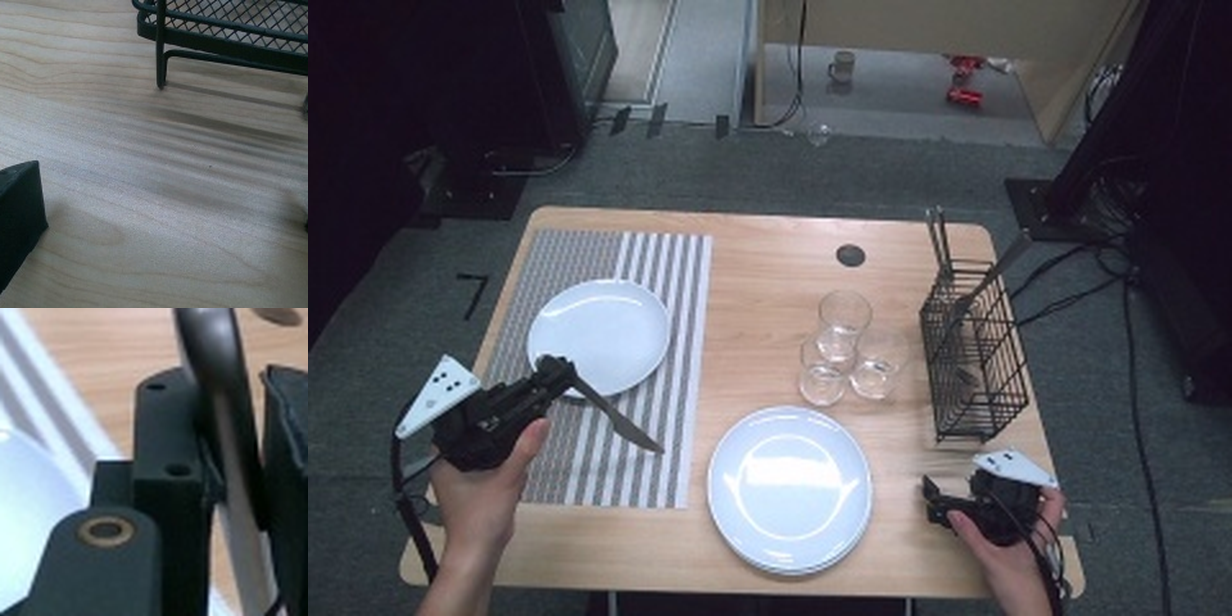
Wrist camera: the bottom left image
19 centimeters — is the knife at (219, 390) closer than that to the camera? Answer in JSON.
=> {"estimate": true}
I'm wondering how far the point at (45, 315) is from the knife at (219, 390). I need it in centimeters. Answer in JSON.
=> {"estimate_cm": 41.8}
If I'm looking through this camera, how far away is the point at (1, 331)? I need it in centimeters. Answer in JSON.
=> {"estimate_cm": 45.7}
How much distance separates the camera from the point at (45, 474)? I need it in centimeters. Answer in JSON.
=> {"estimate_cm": 33.4}
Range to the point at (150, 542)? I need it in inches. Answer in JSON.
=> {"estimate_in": 2.8}
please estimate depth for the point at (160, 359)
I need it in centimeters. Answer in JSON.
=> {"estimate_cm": 47.8}
